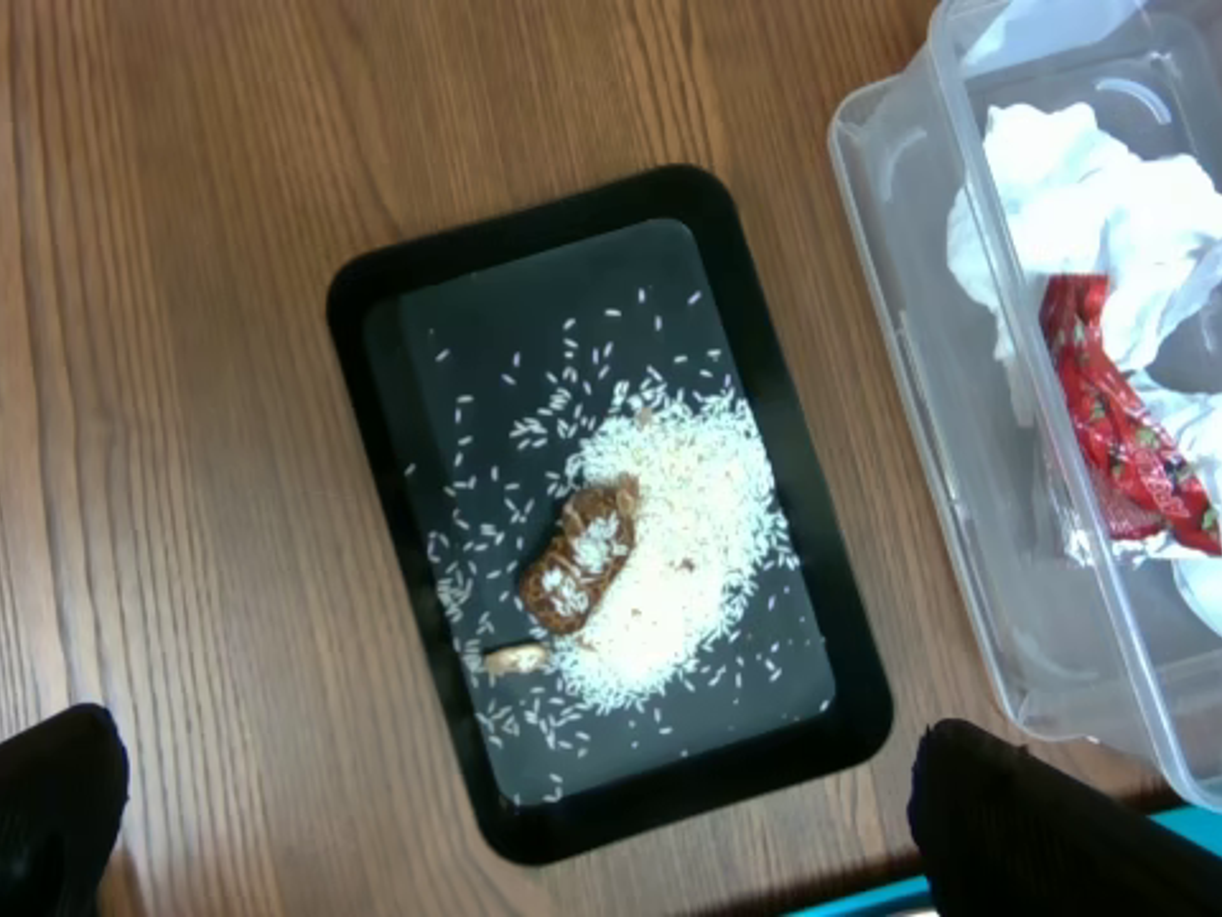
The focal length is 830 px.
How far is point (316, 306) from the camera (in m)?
0.397
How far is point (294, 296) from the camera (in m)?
0.397
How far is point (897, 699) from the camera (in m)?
0.391
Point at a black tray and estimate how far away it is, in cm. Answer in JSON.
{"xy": [454, 301], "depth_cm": 39.6}
